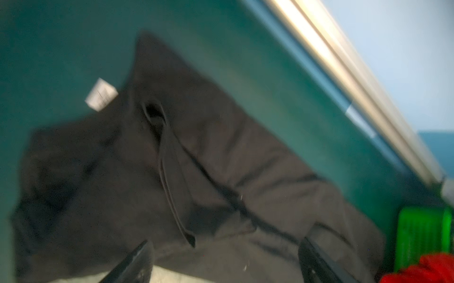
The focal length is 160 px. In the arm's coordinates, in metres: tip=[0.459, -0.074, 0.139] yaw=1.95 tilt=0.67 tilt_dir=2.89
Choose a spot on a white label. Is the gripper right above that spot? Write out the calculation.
White label: pixel (103, 93)
Where the gripper would land: (182, 195)
Gap right in the image ~ -0.090 m
Gap up in the image ~ 0.114 m
Image right, in the arm's axes = (cos(yaw), sin(yaw)) = (cos(1.95), sin(1.95)) = (-0.370, 0.929)
Image up, in the arm's axes = (-sin(yaw), cos(yaw)) = (-0.929, -0.370)
Move = gap right * image right + gap up * image up = -0.090 * (-0.370, 0.929) + 0.114 * (-0.929, -0.370) = (-0.073, -0.126) m
Target = tip + move = (0.459, -0.074) + (-0.073, -0.126) = (0.386, -0.200) m
Length of the move = sqrt((-0.073)**2 + (-0.126)**2) = 0.146 m
Lined up (within 0.02 m)? 0.146 >= 0.02, so no
